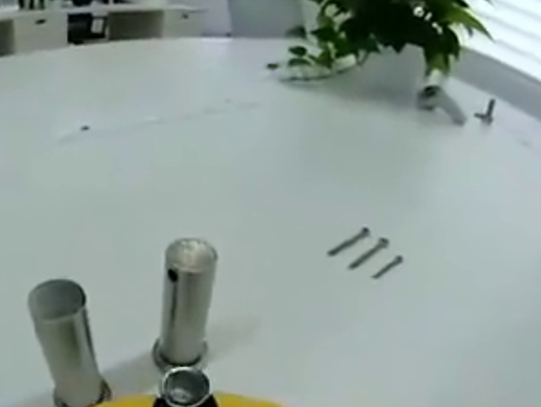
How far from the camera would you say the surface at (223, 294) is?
about 21.5 centimetres
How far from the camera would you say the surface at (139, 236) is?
about 24.3 centimetres
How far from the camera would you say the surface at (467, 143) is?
about 65.2 centimetres
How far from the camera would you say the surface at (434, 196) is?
about 40.0 centimetres
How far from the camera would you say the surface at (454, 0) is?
about 69.6 centimetres
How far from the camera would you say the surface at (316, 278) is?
about 24.4 centimetres
